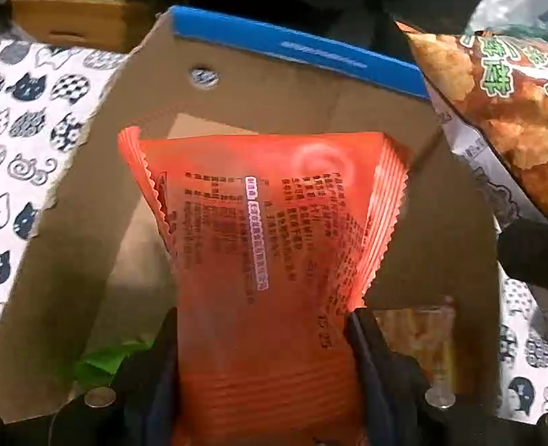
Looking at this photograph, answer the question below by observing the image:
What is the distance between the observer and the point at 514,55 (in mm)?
97

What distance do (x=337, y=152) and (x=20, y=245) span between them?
276 millimetres

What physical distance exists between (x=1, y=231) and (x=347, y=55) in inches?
11.73

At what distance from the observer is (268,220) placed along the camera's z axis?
11.1 cm

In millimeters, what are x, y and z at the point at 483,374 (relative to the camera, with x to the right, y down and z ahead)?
(104, 75, 179)

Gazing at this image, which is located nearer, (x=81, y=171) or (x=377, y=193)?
(x=377, y=193)

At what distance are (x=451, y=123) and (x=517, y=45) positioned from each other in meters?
0.032

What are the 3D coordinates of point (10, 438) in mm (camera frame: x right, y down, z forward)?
(-55, 46, 66)

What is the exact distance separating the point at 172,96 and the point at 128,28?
49.6 centimetres

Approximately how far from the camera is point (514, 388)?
10.81 inches

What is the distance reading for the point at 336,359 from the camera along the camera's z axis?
102 millimetres

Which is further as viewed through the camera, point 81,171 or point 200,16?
point 200,16

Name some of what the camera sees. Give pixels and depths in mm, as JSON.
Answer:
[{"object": "open cardboard box", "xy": [283, 92], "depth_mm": 308}, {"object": "orange snack bag", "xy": [270, 269], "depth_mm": 106}]

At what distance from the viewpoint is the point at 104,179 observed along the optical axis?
0.770 ft

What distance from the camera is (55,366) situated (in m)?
0.206

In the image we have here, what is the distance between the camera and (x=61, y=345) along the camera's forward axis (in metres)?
0.213

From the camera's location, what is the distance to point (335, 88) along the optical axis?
0.293 meters
